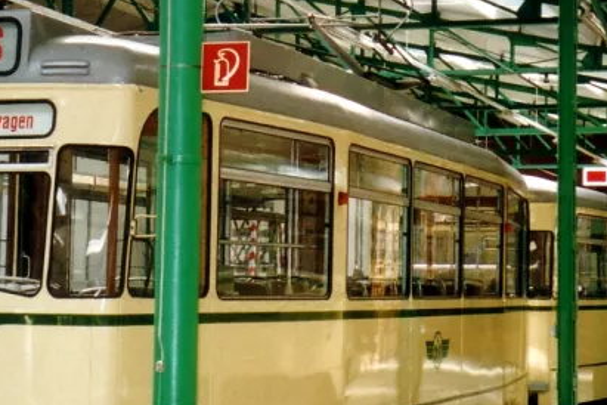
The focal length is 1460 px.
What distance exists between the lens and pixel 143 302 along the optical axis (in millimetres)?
7113

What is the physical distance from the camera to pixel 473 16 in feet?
61.6

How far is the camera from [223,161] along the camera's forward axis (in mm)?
7700

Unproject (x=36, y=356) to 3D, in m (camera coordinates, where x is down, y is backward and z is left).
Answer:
(0.74, -6.90, 1.27)

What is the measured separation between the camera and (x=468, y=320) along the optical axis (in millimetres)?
11699

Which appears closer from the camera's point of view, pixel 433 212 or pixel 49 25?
pixel 49 25

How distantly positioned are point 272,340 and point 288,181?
3.00 feet

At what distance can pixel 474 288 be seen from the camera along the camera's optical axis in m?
11.8

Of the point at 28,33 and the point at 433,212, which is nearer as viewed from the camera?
the point at 28,33

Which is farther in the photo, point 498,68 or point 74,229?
point 498,68

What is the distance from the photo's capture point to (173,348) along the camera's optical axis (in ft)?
17.3

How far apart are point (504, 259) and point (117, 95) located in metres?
6.36

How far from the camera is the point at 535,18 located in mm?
17068

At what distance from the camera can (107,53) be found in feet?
23.3

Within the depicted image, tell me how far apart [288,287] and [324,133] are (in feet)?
3.18

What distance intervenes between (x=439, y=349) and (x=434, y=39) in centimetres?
921

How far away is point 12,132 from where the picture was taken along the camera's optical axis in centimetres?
705

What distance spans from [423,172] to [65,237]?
398cm

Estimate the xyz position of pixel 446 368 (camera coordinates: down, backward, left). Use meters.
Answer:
(1.26, -11.09, -1.09)

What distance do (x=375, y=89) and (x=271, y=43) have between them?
158cm

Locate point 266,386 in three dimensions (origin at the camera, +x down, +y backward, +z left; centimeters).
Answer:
(102, -803, 20)

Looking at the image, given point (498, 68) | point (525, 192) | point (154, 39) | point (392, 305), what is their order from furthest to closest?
point (498, 68) > point (525, 192) > point (392, 305) > point (154, 39)

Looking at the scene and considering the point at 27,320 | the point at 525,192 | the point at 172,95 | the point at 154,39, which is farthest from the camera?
the point at 525,192
